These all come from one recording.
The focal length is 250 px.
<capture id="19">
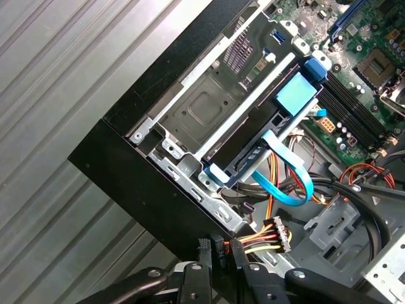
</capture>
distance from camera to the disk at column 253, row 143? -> The camera is 18.9 centimetres from the disk at column 253, row 143.
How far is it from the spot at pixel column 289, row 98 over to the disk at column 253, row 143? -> Looks like 4.3 centimetres.
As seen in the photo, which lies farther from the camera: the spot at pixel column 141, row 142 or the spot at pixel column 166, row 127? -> The spot at pixel column 166, row 127, it's more distant.
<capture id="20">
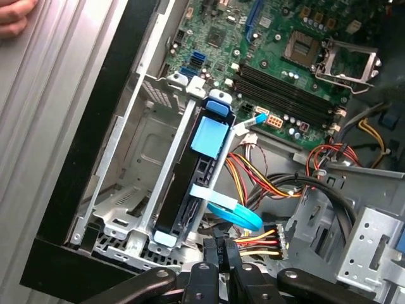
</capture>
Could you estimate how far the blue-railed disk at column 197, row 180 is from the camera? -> Maybe 19.3 centimetres.
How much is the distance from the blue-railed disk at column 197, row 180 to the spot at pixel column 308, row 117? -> Just about 20.9 centimetres.
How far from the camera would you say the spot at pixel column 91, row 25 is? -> 33.5 centimetres.
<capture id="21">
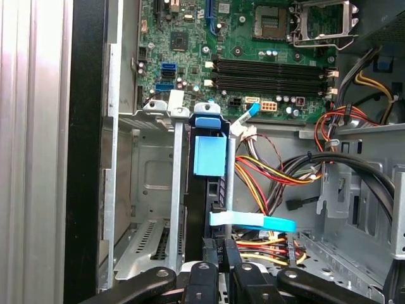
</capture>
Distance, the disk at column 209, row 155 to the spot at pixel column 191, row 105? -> Looks like 15.1 centimetres.
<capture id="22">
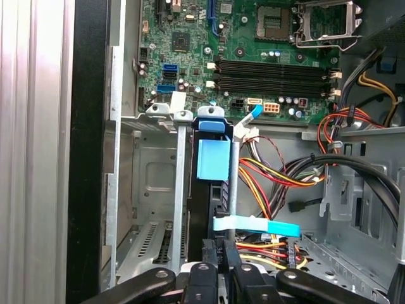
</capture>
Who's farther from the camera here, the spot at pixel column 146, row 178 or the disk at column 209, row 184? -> Looks like the spot at pixel column 146, row 178.
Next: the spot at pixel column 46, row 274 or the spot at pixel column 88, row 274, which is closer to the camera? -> The spot at pixel column 88, row 274, by the look of it.
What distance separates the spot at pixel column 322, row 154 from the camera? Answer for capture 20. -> Somewhere near 33.8 centimetres.
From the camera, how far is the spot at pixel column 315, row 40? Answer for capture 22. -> 29.9 centimetres, roughly.
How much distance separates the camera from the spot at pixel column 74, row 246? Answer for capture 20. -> Approximately 17.4 centimetres.
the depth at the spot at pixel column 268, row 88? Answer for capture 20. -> About 32.6 centimetres.
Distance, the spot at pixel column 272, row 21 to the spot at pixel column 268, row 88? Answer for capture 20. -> Roughly 8.9 centimetres in a straight line.
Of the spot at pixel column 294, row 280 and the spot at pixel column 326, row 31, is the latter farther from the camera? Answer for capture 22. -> Yep.
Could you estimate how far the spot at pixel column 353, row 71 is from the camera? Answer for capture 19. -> Around 33.1 centimetres.
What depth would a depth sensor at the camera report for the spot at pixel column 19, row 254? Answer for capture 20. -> Roughly 34.1 centimetres from the viewpoint.
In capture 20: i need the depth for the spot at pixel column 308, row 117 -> Approximately 32.9 centimetres.
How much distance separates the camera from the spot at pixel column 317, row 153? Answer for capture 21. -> That's 27.3 centimetres.
